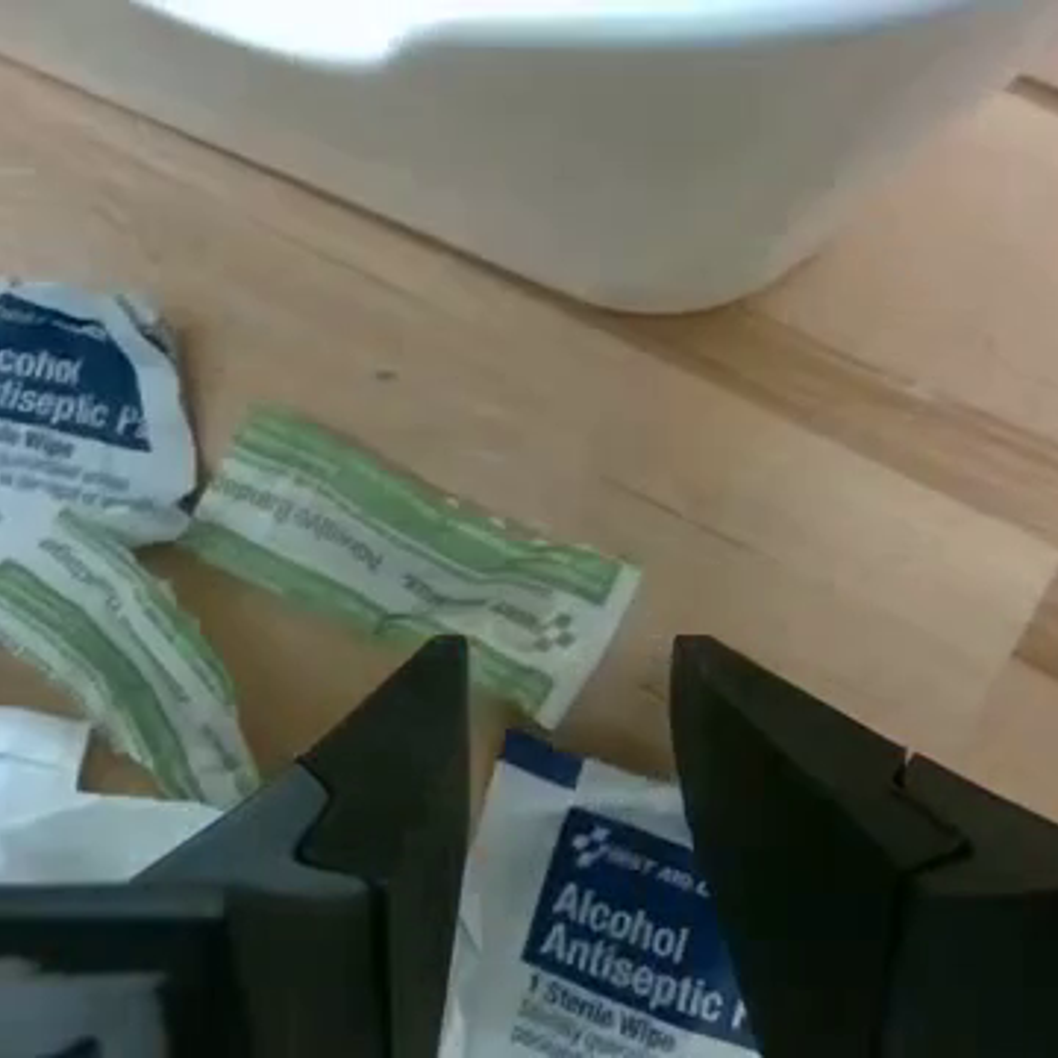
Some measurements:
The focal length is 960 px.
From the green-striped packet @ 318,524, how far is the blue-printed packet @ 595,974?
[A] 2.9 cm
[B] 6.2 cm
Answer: [B] 6.2 cm
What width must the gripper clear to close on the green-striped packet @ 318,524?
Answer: 1.9 cm
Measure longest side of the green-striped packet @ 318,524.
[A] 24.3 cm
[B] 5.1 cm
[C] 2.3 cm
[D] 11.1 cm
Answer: [B] 5.1 cm
